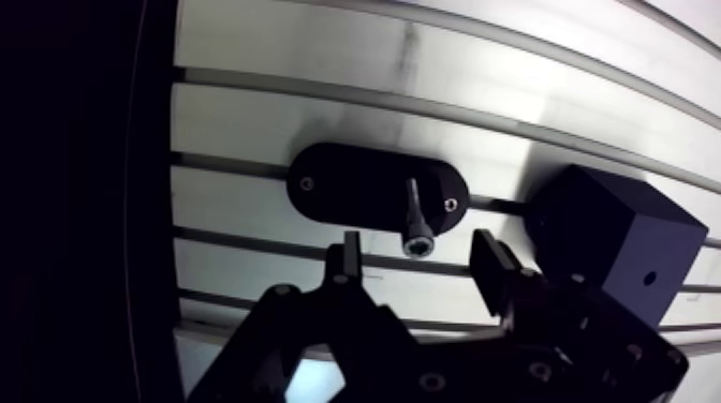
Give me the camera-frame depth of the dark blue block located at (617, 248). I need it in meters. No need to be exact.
Around 0.18 m.

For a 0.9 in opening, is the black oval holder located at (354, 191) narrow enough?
No

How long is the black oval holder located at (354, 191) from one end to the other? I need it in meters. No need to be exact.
Somewhere around 0.10 m.

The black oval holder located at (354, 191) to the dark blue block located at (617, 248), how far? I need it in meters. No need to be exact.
I'd say 0.15 m.

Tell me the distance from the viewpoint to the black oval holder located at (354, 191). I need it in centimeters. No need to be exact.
Depth: 22 cm.

